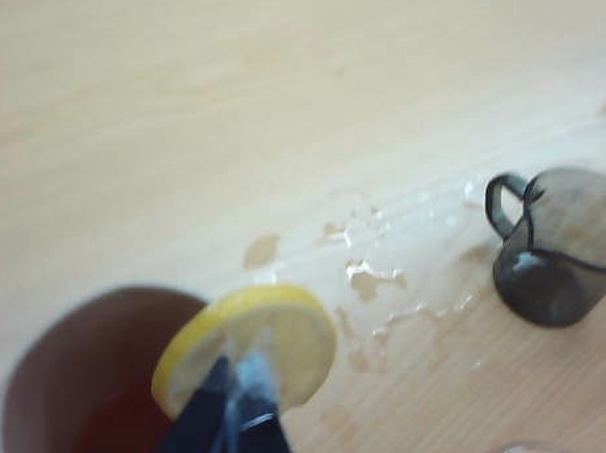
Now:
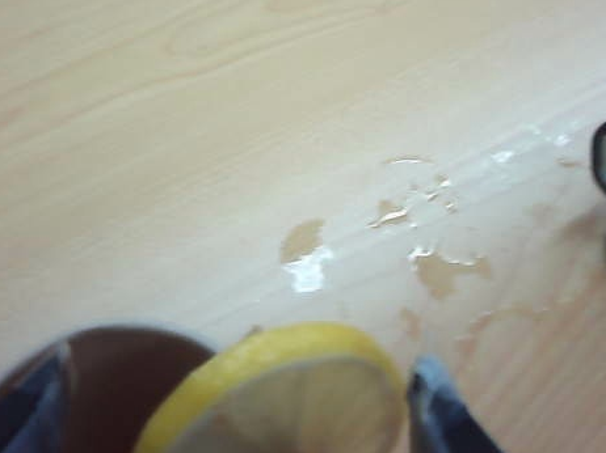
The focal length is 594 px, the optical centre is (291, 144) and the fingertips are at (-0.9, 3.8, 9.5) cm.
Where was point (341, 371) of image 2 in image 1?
[297, 317]
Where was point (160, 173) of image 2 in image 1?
[150, 188]
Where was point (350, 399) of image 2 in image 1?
[300, 336]
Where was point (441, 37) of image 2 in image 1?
[383, 98]
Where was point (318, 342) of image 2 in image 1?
[286, 294]
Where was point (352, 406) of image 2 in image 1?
[301, 341]
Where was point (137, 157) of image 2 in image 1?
[131, 174]
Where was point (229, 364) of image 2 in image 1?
[229, 303]
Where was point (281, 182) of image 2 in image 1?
[247, 203]
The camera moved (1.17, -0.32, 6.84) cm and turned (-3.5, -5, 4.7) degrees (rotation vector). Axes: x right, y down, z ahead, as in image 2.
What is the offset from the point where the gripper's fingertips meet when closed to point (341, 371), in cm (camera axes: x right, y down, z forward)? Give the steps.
In image 1: (297, 317)
Lens distortion: small
With the camera's turn undone = (297, 317) rotated by (3.5, 5, -4.7) degrees = (361, 276)
Shift in y = 276 - 371 = -95 px
Pixels from centre = 276 - 144 = 132 px
Depth = (focal length * move down - pixels from centre * move ahead) / shift = (594 * (-0.32) - 132 * 6.84) / (-95) = (-190.08 - 902.88) / (-95) = -1092.96 / (-95) = 11.5 cm
Right of the camera = (x - centre x) * depth / focal length = (341 - 291) * 11.5 / 594 = 1.0 cm
Down from the camera = (y - centre y) * depth / focal length = (371 - 144) * 11.5 / 594 = 4.4 cm
Offset = (right, down, depth) - fingertips = (1.0, 4.4, 11.5) - (-0.9, 3.8, 9.5) = (1.9, 0.6, 2.0) cm
Between the fingers? maybe
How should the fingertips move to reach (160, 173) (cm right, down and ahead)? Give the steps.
In image 1: (150, 188)
Lens distortion: small
With the camera's turn undone = (150, 188) rotated by (3.5, 5, -4.7) degrees = (207, 160)
Shift in x = 207 - 160 = 47 px
Pixels from centre = 207 - 291 = -84 px
Depth = (focal length * move right - pixels from centre * move ahead) / shift = (594 * 1.17 - (-84) * 6.84) / 47 = (694.98 - (-574.56)) / 47 = 1269.54 / 47 = 27.0 cm
Right of the camera = (x - centre x) * depth / focal length = (160 - 291) * 27.0 / 594 = -6.0 cm
Down from the camera = (y - centre y) * depth / focal length = (173 - 144) * 27.0 / 594 = 1.3 cm
Offset = (right, down, depth) - fingertips = (-6.0, 1.3, 27.0) - (-0.9, 3.8, 9.5) = (-5.1, -2.5, 17.5) cm
Between the fingers? no
